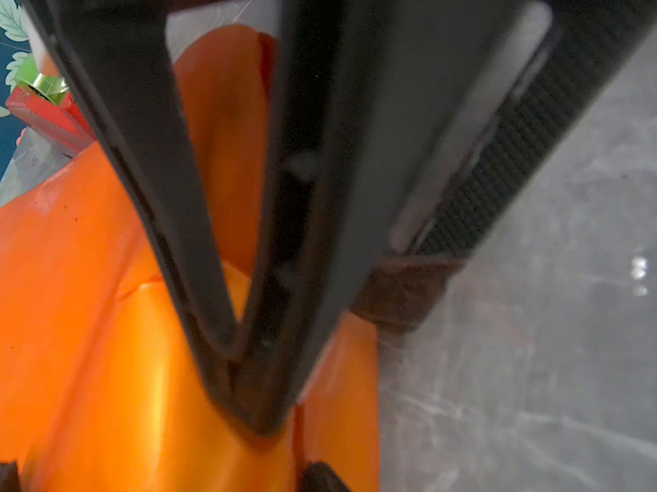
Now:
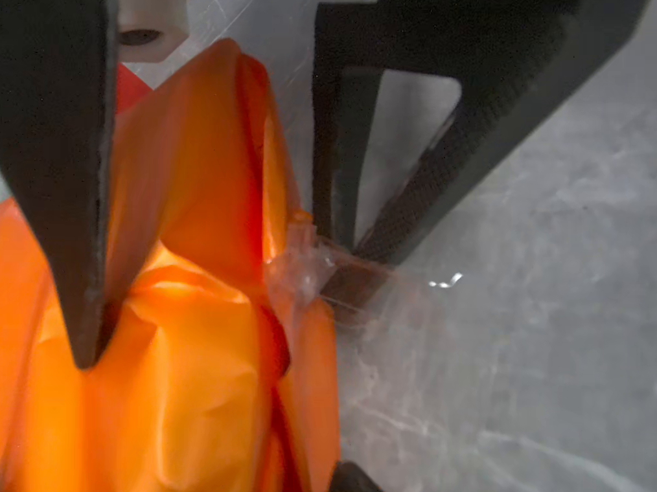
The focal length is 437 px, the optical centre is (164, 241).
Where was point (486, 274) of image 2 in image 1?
[519, 250]
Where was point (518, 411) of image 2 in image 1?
[558, 390]
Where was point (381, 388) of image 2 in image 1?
[411, 372]
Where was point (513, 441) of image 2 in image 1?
[554, 422]
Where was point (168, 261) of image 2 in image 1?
moved
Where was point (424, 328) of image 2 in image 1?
[454, 309]
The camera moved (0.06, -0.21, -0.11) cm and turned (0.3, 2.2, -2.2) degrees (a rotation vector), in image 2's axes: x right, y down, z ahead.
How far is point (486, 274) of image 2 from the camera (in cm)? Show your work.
Same point in image 1: (519, 250)
Lens distortion: small
Corrected for the turn = (519, 250) rotated by (-0.3, -2.2, 2.2) degrees = (491, 265)
Parallax in y = 265 - 274 = -9 px, too small to triangulate
Estimated depth: about 12.3 cm
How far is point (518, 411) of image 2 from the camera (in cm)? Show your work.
Same point in image 1: (558, 390)
Lens distortion: small, but non-square pixels can throw off triangulation
Estimated depth: about 10.5 cm
